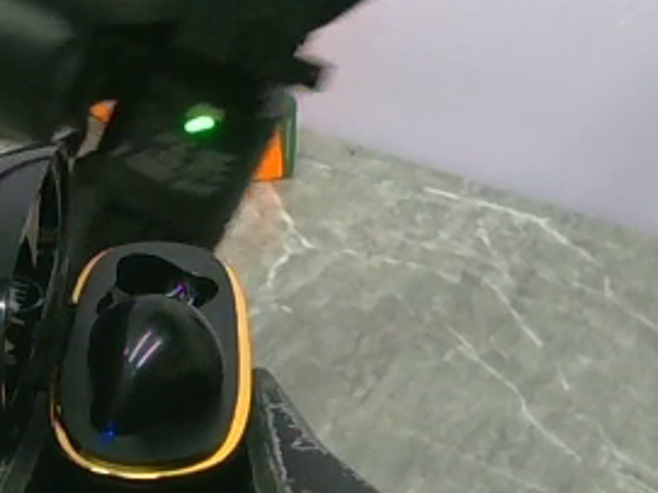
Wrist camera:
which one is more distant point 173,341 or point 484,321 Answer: point 484,321
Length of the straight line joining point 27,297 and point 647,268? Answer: 63.5 centimeters
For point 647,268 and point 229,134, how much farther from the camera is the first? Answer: 38.9 centimeters
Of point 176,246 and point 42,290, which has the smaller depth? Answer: point 42,290
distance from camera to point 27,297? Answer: 10.3 centimeters
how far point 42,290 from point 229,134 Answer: 19.0 centimeters
